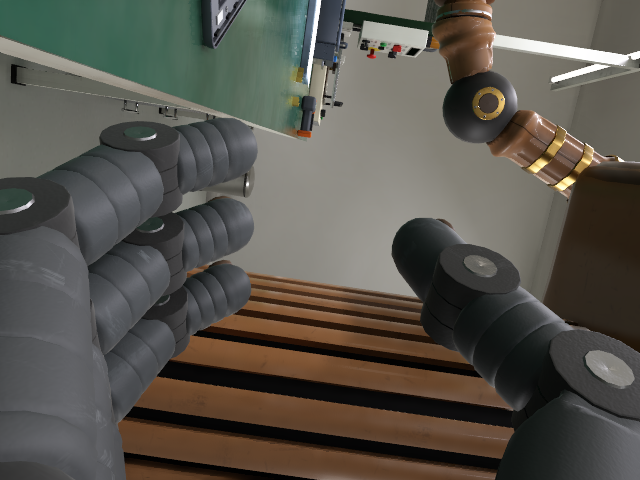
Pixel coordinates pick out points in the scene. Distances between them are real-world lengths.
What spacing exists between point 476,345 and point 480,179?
3.823 metres

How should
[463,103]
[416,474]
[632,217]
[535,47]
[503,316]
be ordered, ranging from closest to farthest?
[503,316] < [416,474] < [632,217] < [463,103] < [535,47]

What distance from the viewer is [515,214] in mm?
3744

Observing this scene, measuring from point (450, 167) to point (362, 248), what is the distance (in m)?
0.932

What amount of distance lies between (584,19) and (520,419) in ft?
13.791

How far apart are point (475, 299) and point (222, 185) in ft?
10.989

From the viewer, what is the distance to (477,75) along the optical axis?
62.7 centimetres

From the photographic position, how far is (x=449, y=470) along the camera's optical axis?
334mm

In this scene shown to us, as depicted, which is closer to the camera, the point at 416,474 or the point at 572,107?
the point at 416,474

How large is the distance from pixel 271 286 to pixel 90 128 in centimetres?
156.4

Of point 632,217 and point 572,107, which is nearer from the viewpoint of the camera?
point 632,217

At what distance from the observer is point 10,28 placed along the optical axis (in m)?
0.138

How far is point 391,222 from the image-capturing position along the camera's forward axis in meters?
3.763

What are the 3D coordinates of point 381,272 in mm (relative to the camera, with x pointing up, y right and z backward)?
(-264, 500, -3842)

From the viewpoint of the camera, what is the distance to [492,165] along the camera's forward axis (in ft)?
12.045

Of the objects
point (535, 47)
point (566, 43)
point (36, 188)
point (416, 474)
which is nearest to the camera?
point (36, 188)

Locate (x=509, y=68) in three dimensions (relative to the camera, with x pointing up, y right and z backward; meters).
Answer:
(1.282, 1.416, -3.533)

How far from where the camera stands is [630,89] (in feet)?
9.695

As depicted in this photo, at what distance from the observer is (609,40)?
3.264 meters

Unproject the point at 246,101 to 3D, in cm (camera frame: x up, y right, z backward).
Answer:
(15.9, -8.4, -54.3)

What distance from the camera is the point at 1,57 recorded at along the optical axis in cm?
121.9

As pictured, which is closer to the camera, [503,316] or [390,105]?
[503,316]

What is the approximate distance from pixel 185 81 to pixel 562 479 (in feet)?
0.993
